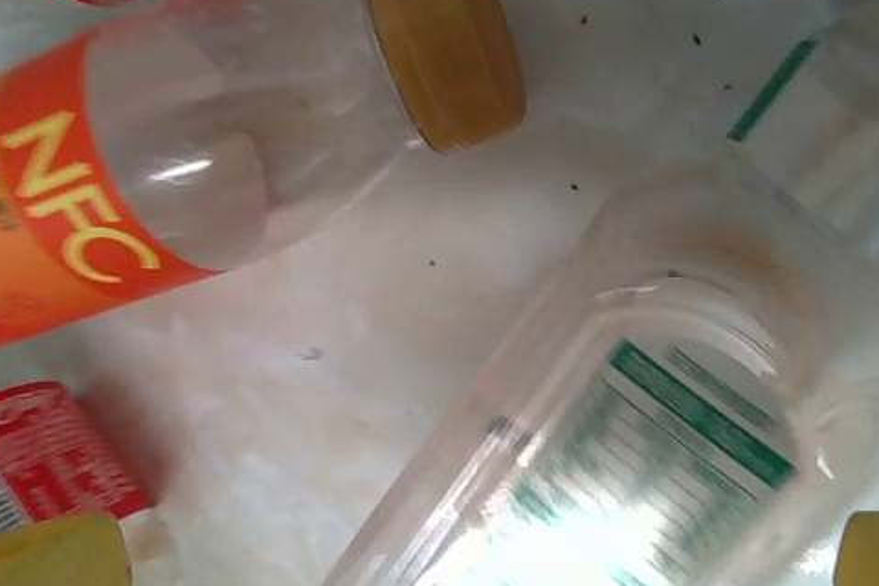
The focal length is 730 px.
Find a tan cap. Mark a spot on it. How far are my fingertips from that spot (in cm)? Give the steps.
Where the fingertips would meet: at (482, 549), depth ≈ 9.3 cm
Tan cap: at (437, 15), depth ≈ 12.6 cm
Ahead = object depth − fingertip depth = 12.6 − 9.3 = 3.3 cm
Right of the fingertips ≈ -0.8 cm
Down from the fingertips ≈ -8.1 cm
Total distance = √(ahead² + right² + down²) = √(3.3² + (-0.8)² + (-8.1)²) = 8.8 cm
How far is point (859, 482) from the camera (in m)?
0.148
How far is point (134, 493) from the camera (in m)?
0.202
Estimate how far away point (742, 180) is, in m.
0.149
